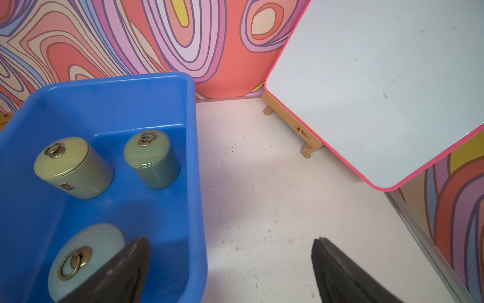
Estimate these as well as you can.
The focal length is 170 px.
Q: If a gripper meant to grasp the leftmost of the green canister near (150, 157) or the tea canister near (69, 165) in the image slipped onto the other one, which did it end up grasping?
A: The green canister
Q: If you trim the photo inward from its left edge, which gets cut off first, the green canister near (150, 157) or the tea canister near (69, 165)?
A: The tea canister
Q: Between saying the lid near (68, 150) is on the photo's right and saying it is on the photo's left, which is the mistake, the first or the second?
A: The first
